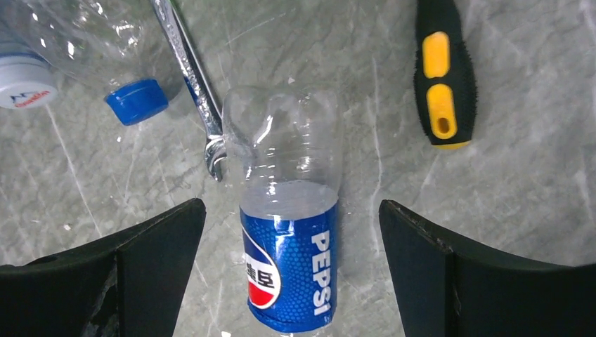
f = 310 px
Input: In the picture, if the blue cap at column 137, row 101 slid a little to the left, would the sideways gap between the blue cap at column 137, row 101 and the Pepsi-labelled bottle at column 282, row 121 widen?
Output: Yes
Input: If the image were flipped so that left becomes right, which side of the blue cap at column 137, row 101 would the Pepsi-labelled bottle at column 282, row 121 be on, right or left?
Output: Left
